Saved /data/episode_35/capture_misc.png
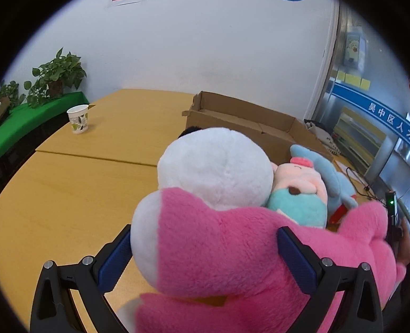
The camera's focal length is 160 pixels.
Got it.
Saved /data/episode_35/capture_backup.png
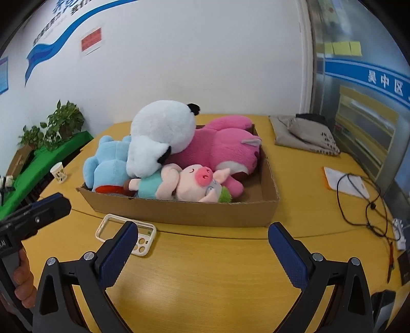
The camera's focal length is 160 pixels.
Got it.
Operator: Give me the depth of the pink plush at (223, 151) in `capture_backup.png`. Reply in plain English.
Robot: Estimated at 13.6 inches.
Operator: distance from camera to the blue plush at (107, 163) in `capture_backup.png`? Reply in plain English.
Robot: About 12.7 inches from the camera.
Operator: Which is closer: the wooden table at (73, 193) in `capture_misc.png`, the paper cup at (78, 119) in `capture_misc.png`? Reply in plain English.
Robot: The nearer one is the wooden table.
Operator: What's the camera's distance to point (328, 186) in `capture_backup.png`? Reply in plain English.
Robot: Roughly 13.8 inches.
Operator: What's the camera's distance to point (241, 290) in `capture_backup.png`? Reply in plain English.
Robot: Estimated at 7.9 inches.
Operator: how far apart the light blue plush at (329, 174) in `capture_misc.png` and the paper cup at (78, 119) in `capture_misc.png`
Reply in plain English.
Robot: Straight line: 23.2 inches.
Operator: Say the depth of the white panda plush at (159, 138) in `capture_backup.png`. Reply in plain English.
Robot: The depth is 11.5 inches.
